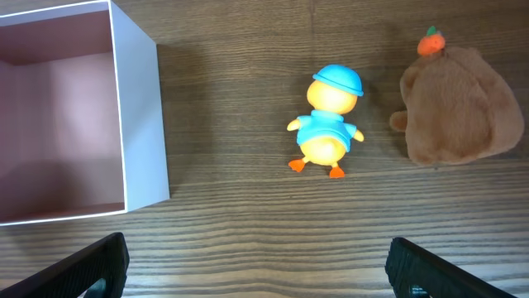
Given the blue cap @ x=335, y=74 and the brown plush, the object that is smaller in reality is the blue cap.
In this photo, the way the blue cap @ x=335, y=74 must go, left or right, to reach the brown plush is right.
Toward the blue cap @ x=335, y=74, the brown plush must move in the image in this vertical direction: up.
